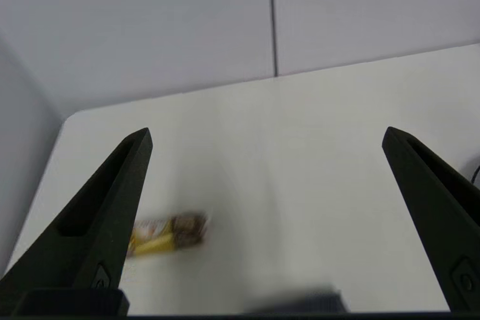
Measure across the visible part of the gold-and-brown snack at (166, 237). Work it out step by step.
Real size ≈ 3.7 cm
Endpoints: (163, 219), (169, 251)
Size in pixels = sqrt((169 - 163)^2 + (251 - 219)^2) = 33 px
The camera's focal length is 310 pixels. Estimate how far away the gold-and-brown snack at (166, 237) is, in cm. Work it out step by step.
Distance = focal length * real size / size in pixels = 310 * 3.7 / 33 = 34.8 cm
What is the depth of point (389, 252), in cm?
32.4
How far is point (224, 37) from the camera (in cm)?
48.4
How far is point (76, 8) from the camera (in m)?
0.422
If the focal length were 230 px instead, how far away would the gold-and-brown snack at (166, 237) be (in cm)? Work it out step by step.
Distance = focal length * real size / size in pixels = 230 * 3.7 / 33 = 25.8 cm
